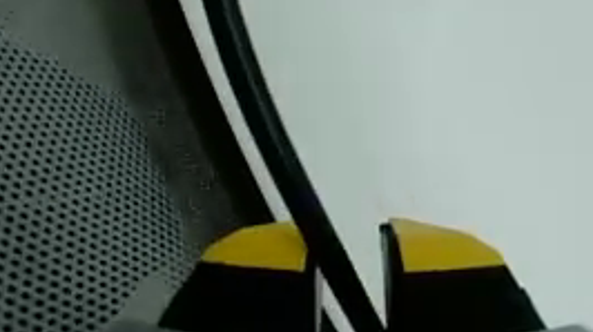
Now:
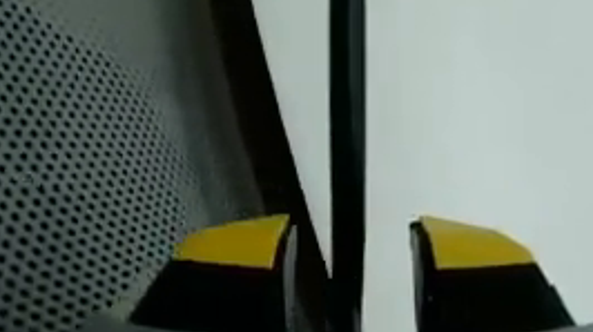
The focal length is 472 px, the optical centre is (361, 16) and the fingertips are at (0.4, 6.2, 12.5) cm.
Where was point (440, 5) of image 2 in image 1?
out of view
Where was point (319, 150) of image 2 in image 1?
[243, 129]
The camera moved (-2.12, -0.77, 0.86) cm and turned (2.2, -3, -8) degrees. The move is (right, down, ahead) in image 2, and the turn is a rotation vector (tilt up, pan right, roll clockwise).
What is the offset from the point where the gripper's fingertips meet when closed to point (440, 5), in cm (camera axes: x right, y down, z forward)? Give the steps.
In image 1: out of view, so can't triangulate
Depth by eye ≈ 20.0 cm
Right of the camera = (x - centre x) × depth / focal length = (440 - 361) × 20.0 / 472 = 3.3 cm
Down from the camera = (y - centre y) × depth / focal length = (5 - 16) × 20.0 / 472 = -0.5 cm
From the fingertips = (right, down, depth) - fingertips = (3.3, -0.5, 20.0) - (0.4, 6.2, 12.5) = (2.9, -6.7, 7.5) cm
Would closing now pinch that exact spot? no
